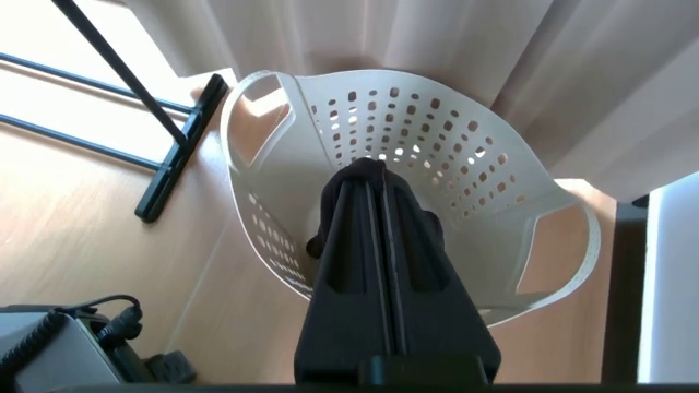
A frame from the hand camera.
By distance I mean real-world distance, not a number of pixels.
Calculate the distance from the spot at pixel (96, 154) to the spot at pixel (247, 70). 431 millimeters
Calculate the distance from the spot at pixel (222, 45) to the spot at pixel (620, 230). 945 millimeters
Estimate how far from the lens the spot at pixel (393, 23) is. 489 millimeters
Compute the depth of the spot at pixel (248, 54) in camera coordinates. 742 millimeters
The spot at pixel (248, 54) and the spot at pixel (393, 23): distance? 379 millimeters
